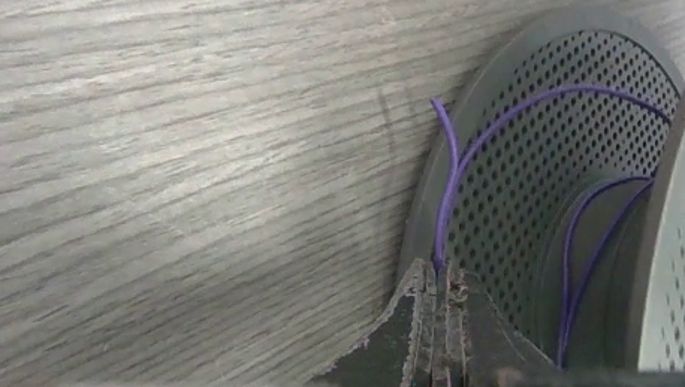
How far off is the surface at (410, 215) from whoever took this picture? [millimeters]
165 millimetres
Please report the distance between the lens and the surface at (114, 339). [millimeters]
127 millimetres
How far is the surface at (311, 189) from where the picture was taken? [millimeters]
150 millimetres
